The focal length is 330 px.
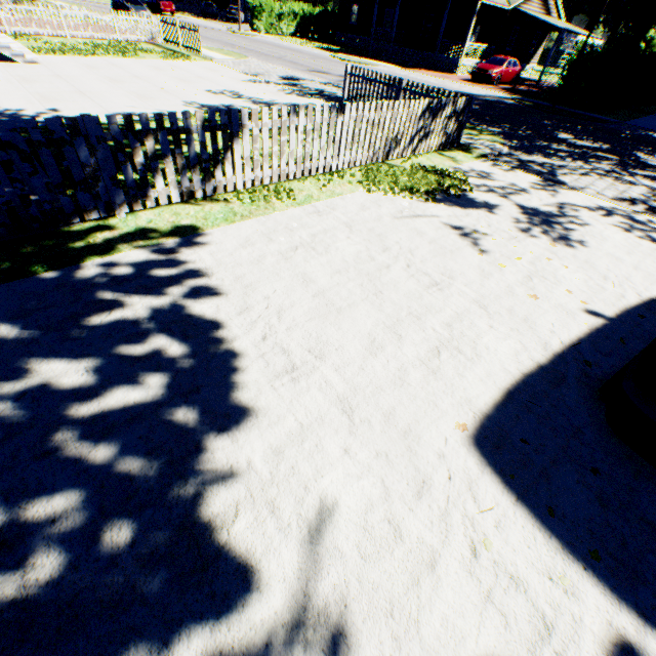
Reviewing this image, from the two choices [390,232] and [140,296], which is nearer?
[140,296]

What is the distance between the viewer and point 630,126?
17.1 meters

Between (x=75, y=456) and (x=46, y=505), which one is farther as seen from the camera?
(x=75, y=456)

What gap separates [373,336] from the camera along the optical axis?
3.66 meters

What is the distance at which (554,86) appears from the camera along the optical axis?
99.2ft

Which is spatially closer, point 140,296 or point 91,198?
point 140,296

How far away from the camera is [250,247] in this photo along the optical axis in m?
4.69

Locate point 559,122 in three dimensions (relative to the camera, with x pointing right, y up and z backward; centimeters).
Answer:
(1107, 984, -1571)

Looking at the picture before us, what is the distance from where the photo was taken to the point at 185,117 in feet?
15.4

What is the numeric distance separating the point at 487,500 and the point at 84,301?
4.29 m

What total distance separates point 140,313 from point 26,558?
2.19 m

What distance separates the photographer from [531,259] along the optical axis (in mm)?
5383

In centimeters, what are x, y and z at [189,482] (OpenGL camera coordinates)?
(-100, -111, -236)

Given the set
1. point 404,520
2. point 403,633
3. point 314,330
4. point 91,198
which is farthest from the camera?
point 91,198

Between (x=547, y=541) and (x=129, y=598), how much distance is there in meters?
2.74

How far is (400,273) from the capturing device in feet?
15.3

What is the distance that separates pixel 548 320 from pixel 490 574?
3.24 meters

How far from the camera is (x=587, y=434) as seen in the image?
3.04 m

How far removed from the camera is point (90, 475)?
2.32 meters

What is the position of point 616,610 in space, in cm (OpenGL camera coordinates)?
(184, -180, -210)

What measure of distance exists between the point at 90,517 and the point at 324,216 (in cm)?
496

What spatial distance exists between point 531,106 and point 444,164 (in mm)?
14848

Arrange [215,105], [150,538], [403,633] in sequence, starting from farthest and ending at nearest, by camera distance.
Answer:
[215,105] → [150,538] → [403,633]
